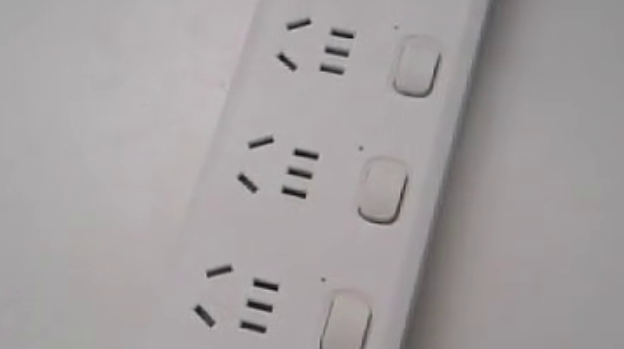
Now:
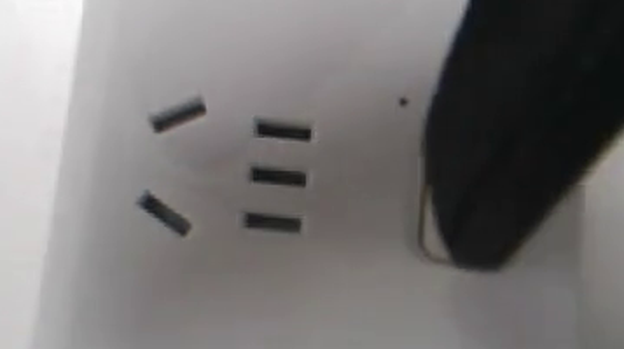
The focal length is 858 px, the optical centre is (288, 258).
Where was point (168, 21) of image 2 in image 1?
[243, 227]
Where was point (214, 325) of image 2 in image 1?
out of view
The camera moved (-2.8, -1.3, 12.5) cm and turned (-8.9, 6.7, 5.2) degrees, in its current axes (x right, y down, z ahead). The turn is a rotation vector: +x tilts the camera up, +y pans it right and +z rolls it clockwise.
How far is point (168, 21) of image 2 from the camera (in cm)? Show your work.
Same point in image 1: (243, 227)
Lens distortion: small
Without the rotation = (243, 227) rotated by (8.9, -6.7, -5.2) degrees = (131, 99)
Shift in y = 99 - 21 = 78 px
Pixels from centre = 99 - 258 = -159 px
Depth = (focal length * move down - pixels from centre * move ahead) / shift = (858 * (-1.3) - (-159) * 12.5) / 78 = (-1115.4 - (-1987.5)) / 78 = 872.1 / 78 = 11.2 cm
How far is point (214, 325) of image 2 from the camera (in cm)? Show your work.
Same point in image 1: out of view, so can't triangulate
Estimated depth ~ 10.9 cm
